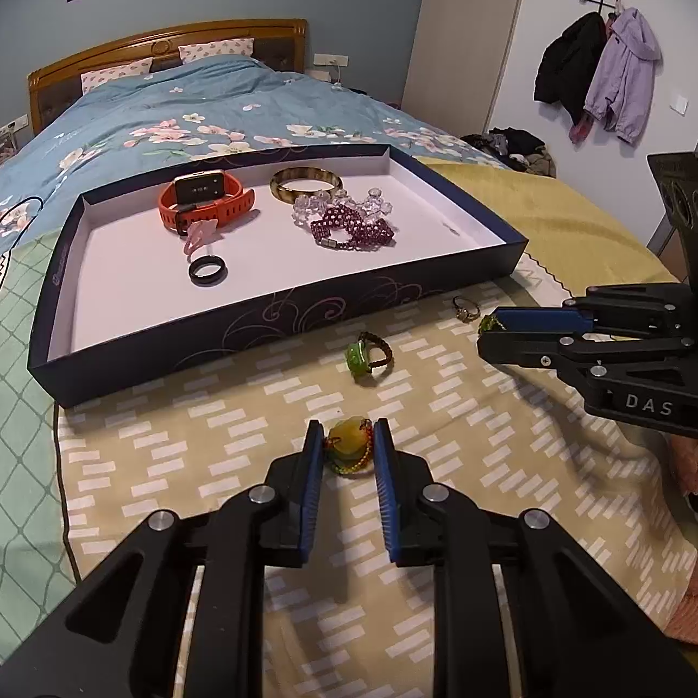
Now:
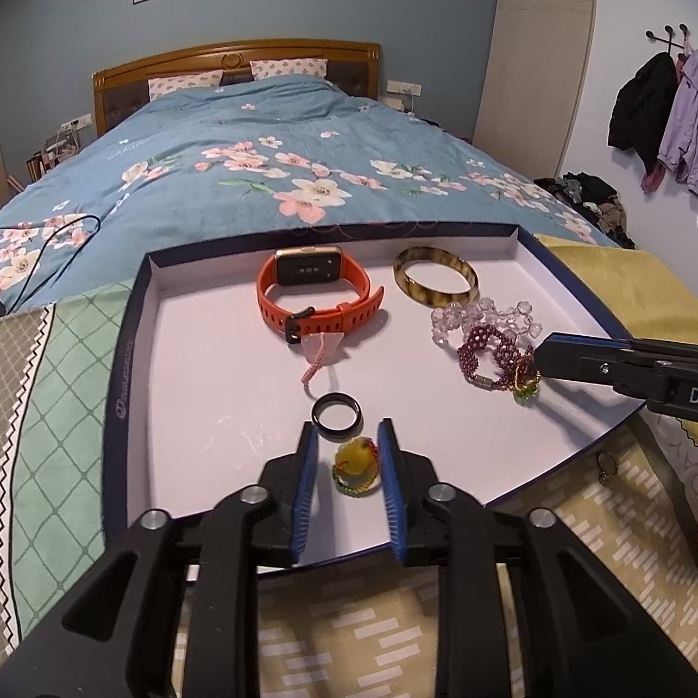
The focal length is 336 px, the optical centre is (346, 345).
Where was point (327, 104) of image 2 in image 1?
[252, 80]
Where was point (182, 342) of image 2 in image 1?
[105, 249]
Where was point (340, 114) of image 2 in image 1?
[265, 88]
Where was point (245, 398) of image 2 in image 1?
[145, 271]
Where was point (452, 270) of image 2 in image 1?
[323, 182]
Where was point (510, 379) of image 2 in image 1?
[357, 242]
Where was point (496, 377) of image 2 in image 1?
[345, 241]
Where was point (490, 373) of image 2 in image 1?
[342, 240]
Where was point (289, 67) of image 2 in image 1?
[216, 49]
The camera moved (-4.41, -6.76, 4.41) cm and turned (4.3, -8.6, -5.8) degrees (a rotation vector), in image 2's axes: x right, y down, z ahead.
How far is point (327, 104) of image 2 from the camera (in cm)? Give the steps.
Match in image 1: (252, 80)
Lens distortion: too large to triangulate
Estimated depth ≈ 129.9 cm
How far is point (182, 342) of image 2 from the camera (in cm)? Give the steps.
Match in image 1: (105, 249)
Lens distortion: too large to triangulate
Estimated depth ≈ 17.2 cm
